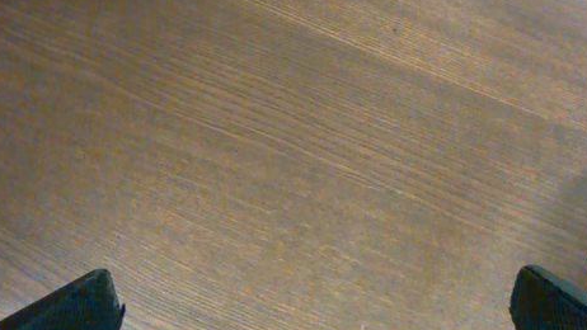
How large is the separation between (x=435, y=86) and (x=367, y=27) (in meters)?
0.073

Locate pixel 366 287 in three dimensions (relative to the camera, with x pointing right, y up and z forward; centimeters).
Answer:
(5.3, -8.8, 29.9)

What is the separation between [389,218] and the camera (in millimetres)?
306

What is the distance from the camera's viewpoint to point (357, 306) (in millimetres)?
297

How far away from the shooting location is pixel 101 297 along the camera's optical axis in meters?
0.093

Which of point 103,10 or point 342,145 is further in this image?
point 103,10

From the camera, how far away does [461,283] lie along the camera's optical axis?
29.6cm

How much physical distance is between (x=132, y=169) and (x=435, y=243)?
232 millimetres

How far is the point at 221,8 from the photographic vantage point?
336 mm

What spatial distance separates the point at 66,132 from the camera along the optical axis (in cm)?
32.5

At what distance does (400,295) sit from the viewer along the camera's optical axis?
0.297 m

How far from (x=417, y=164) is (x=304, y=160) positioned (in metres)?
0.086

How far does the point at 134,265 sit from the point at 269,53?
189 mm

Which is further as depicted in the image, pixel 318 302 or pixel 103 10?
pixel 103 10

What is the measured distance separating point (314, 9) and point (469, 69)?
0.444ft

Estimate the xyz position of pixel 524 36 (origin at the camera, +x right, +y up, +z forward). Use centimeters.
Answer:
(19.1, 10.7, 32.3)

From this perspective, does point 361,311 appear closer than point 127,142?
Yes

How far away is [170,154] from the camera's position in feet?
1.048

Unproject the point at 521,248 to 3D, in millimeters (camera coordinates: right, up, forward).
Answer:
(170, -62, 298)

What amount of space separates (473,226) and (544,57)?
6.02 inches

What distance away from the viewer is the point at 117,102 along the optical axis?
32.7 cm
